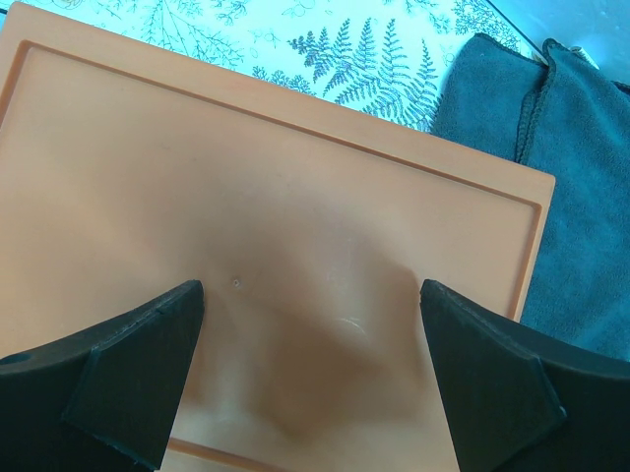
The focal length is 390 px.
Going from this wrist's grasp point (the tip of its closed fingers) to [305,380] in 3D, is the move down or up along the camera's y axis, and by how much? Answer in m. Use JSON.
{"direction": "down", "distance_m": 0.036}

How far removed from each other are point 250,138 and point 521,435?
0.13 metres

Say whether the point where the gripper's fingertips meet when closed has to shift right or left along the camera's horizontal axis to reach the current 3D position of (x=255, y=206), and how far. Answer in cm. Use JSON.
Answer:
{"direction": "left", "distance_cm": 2.2}

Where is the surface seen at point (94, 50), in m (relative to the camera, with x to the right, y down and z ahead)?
(-0.086, -0.073, 0.148)

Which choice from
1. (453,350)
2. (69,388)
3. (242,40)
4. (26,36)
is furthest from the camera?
(242,40)

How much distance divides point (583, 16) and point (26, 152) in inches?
14.97

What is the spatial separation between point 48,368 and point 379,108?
0.29 metres

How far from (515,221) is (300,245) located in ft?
0.30

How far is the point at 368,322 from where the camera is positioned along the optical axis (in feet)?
0.51

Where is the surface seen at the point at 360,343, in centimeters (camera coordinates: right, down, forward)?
(1.8, 4.1, 15.4)

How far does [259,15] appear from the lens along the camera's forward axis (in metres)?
0.30

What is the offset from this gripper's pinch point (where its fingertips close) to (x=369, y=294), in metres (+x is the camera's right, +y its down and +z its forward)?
(0.023, 0.003, 0.006)

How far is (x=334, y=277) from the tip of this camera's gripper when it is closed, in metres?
0.01

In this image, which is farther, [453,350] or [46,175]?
[46,175]

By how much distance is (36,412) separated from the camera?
2.40 inches

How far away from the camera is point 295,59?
304 millimetres

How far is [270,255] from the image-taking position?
0.15 m

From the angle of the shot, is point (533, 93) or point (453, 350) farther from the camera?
point (533, 93)

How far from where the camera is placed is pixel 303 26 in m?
0.31

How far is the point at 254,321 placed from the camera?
152 millimetres

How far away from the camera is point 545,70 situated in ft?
1.01

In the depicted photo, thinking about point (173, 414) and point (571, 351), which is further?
point (173, 414)

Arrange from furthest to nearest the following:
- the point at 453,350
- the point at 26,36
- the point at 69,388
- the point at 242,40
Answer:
the point at 242,40
the point at 26,36
the point at 453,350
the point at 69,388

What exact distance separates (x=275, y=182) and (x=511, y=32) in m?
0.29

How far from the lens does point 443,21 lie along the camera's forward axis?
0.32m

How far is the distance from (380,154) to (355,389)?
9.5 centimetres

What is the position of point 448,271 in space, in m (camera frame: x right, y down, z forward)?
(0.054, 0.013, 0.158)
